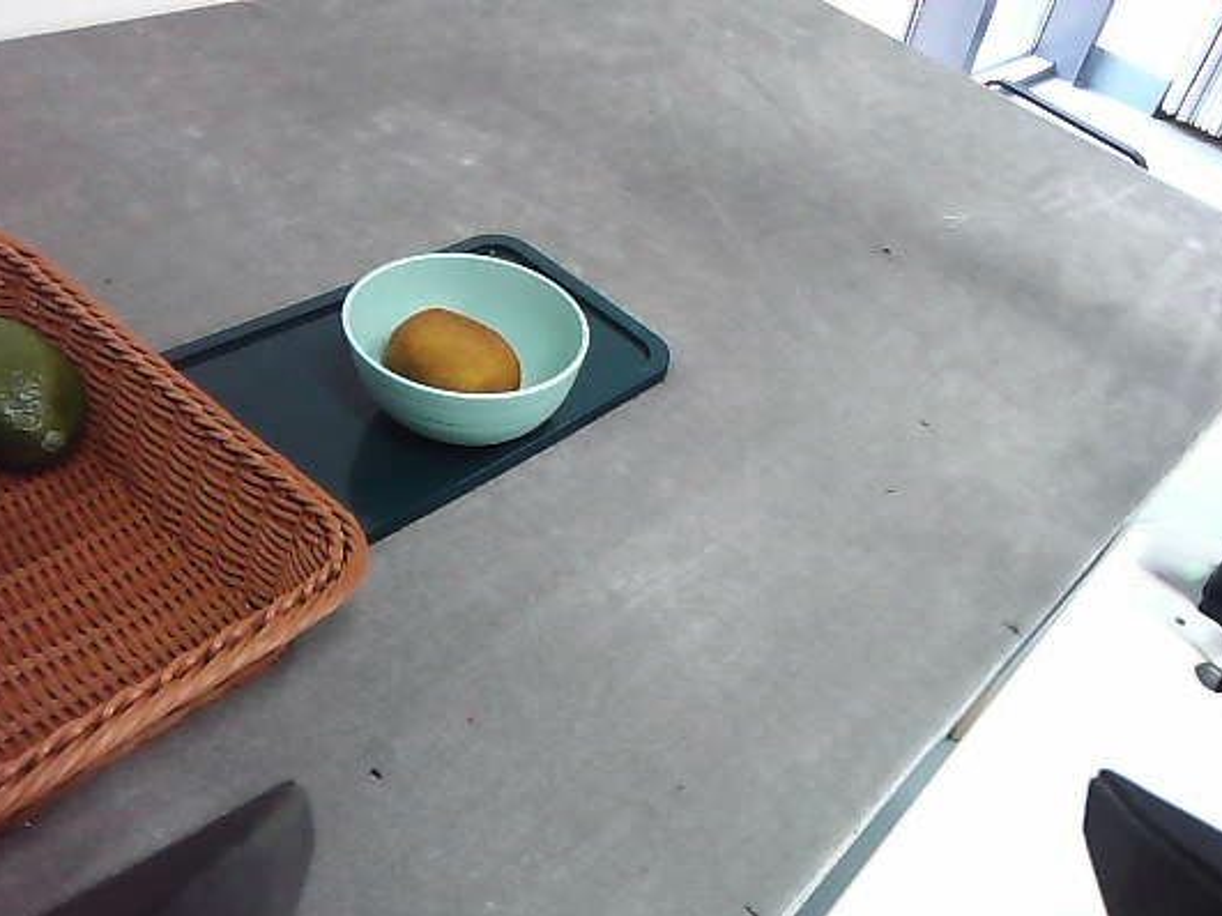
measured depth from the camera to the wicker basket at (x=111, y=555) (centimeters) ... 44.5
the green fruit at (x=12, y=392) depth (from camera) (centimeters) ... 43.2
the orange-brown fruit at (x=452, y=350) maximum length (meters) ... 0.069
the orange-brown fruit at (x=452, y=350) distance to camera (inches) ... 20.8
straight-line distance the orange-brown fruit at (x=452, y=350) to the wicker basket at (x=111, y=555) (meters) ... 0.181
